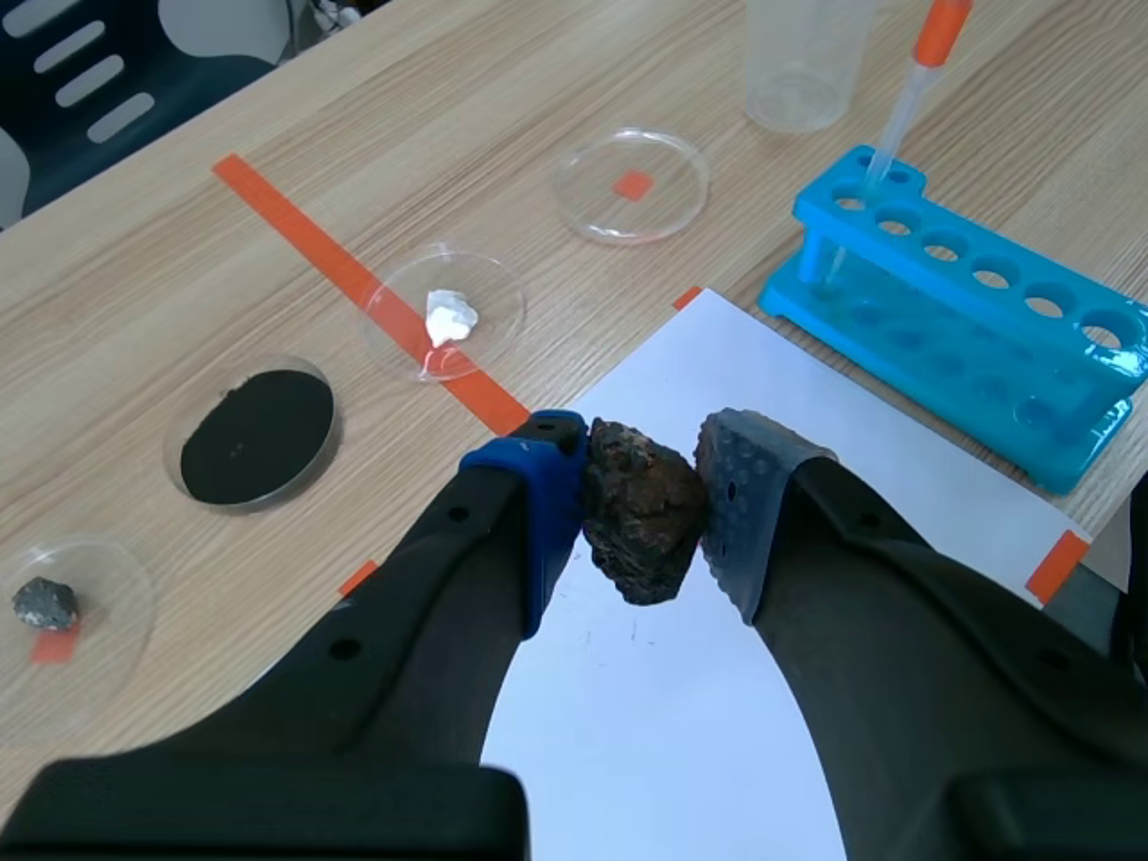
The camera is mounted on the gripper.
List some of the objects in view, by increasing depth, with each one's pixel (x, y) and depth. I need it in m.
plastic pipette: [939, 34], 0.235 m
white paper sheet: [666, 732], 0.270 m
gray rock: [43, 603], 0.303 m
clear petri dish: [52, 686], 0.304 m
blue test tube rack: [1039, 361], 0.316 m
clear petri dish: [253, 436], 0.356 m
black powder: [262, 433], 0.357 m
white rock: [449, 316], 0.368 m
clear petri dish: [391, 325], 0.388 m
clear plastic cup: [802, 56], 0.397 m
clear petri dish: [634, 185], 0.423 m
dark green chair: [58, 147], 0.983 m

